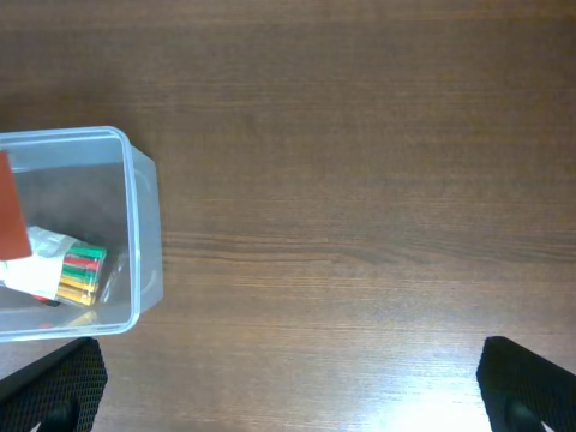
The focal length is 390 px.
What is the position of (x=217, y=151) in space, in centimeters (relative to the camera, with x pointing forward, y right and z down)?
(44.6, -8.0, -7.4)

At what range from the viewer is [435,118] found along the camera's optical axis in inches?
17.30

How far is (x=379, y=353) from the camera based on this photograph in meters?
0.429

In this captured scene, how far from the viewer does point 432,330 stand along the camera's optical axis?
428mm

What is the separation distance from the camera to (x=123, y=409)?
0.435 m

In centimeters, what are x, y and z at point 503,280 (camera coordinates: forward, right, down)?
(42.8, 23.7, 7.1)

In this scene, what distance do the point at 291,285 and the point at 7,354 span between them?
1.104ft

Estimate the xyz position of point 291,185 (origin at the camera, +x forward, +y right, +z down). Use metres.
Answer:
(0.441, 0.004, -0.035)

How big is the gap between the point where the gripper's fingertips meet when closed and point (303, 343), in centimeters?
35.4

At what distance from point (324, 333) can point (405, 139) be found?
9.22 inches

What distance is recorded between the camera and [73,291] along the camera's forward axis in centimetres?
40.4

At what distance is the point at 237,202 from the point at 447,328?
0.889 feet

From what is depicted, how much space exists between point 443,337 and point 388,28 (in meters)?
0.355

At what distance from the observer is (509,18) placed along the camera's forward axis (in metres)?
0.443

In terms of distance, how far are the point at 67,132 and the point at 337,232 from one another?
285mm

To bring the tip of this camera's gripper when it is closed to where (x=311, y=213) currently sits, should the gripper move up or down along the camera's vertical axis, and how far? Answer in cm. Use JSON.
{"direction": "up", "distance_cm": 3.8}

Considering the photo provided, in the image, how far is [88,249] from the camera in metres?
0.407

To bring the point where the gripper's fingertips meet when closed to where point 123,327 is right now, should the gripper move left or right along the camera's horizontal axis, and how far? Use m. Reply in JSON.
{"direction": "left", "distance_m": 0.144}

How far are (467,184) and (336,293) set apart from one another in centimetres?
19.0

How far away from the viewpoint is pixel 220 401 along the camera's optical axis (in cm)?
43.2

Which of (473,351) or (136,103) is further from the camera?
(136,103)

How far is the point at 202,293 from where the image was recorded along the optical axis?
1.437ft

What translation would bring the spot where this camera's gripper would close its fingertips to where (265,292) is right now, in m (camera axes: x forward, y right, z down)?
(0.341, -0.024, 0.051)
